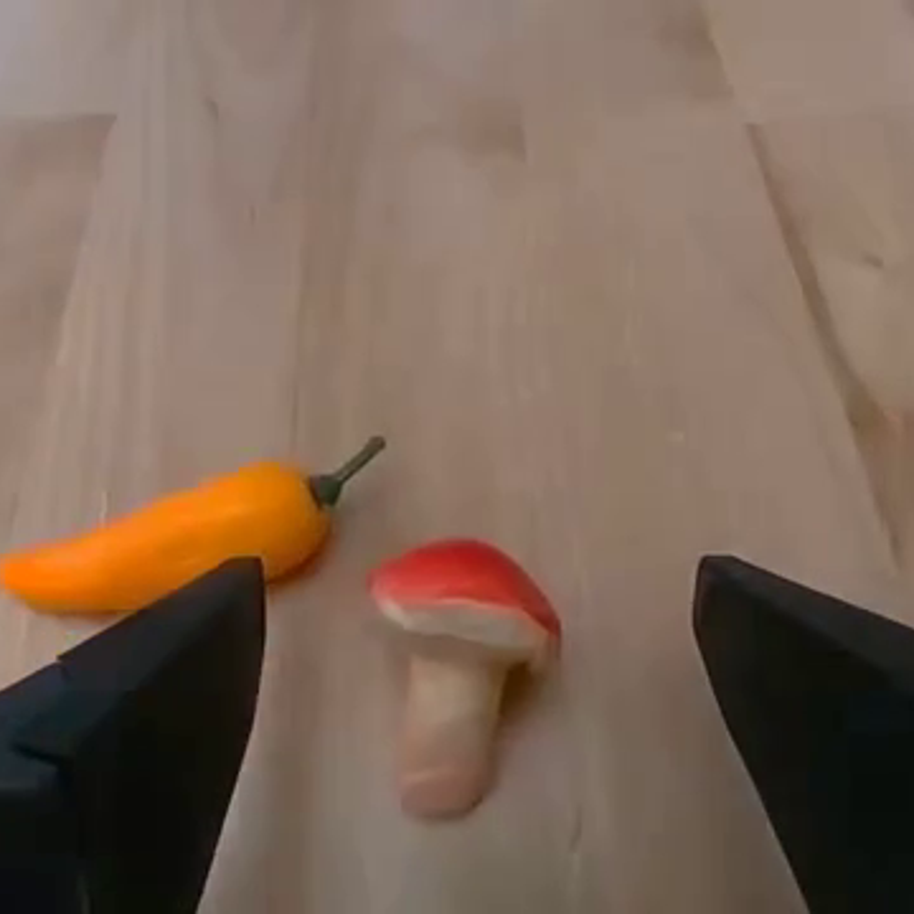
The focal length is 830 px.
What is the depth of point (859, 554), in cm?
12.5
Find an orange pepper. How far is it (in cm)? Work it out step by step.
Location: (257, 511)
Edge pixels: (33, 606), (338, 494)
Size in pixels = sqrt((338 - 33)^2 + (606 - 494)^2) = 325 px
Real size: about 4.9 cm
Distance = focal length * real size / size in pixels = 830 * 4.9 / 325 = 12.5 cm
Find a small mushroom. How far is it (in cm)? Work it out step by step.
Location: (465, 608)
Edge pixels: (456, 539), (489, 778)
Size in pixels = sqrt((489 - 456)^2 + (778 - 539)^2) = 241 px
Real size: about 3.2 cm
Distance = focal length * real size / size in pixels = 830 * 3.2 / 241 = 11.0 cm
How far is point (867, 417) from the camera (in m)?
0.14
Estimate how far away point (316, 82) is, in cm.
19.2
